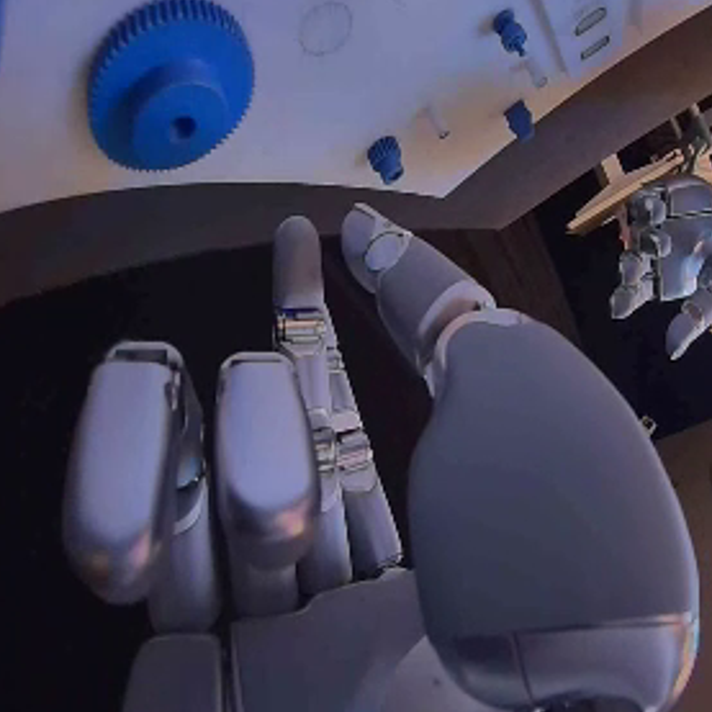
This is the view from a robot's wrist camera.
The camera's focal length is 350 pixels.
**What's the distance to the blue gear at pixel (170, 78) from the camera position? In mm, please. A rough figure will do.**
90mm

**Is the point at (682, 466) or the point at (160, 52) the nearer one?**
The point at (160, 52)

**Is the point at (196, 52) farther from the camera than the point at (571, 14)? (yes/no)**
No

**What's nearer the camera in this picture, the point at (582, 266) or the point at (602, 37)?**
The point at (602, 37)

